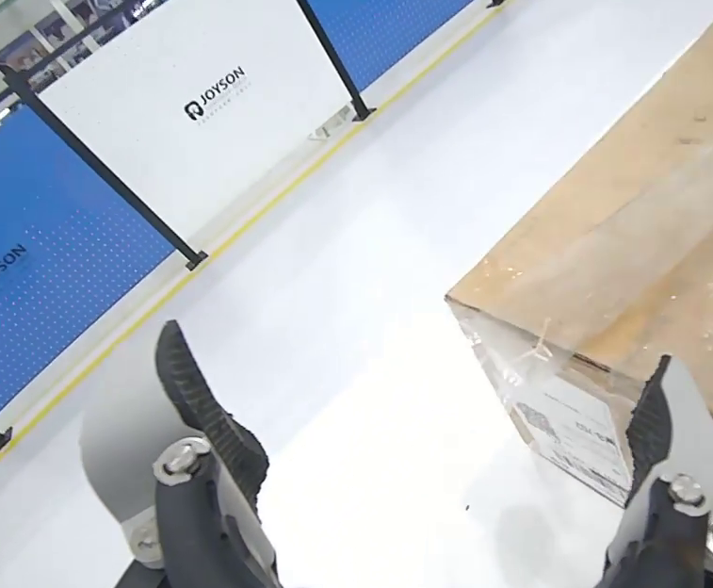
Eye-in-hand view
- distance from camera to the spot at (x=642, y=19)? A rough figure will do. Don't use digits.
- two hundred eight centimetres
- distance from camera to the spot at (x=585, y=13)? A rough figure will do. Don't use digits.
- two hundred forty-five centimetres
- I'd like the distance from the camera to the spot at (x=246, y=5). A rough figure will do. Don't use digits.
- two hundred sixty-four centimetres
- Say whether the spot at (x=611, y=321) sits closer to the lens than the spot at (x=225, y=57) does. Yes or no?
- yes
